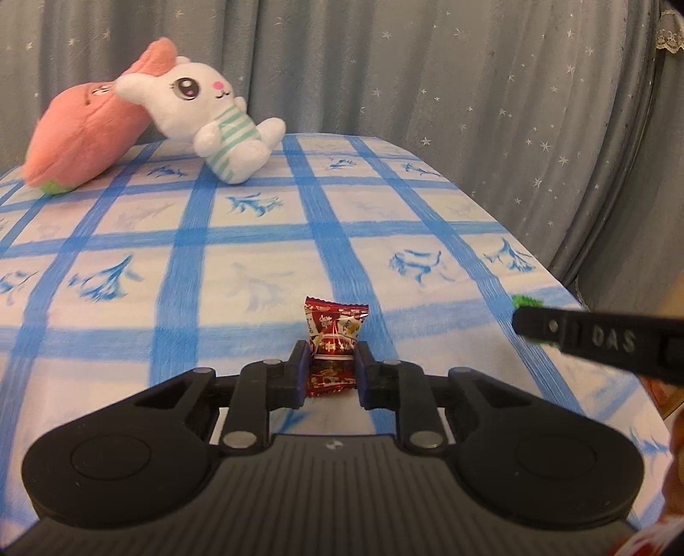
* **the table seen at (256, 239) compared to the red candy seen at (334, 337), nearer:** The red candy
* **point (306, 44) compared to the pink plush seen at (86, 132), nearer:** The pink plush seen at (86, 132)
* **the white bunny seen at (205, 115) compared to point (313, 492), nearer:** Point (313, 492)
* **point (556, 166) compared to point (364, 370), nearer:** Point (364, 370)
